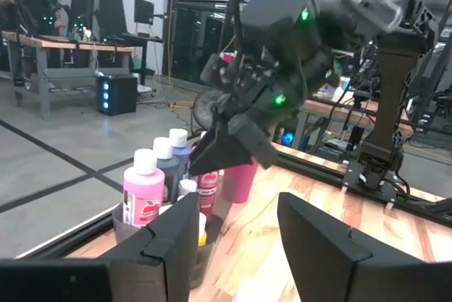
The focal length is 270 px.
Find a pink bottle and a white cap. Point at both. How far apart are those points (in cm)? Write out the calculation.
Pink bottle: pixel (144, 176), depth ≈ 32.4 cm
White cap: pixel (162, 148), depth ≈ 37.2 cm
Difference across the image ≈ 3.7 cm
Depth difference = 37.2 − 32.4 = 4.8 cm
Distance = √(difference across the image² + depth difference²) = √(3.7² + 4.8²) = 6.1 cm
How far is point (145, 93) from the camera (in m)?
4.363
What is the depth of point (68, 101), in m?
3.747
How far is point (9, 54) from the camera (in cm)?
310.2
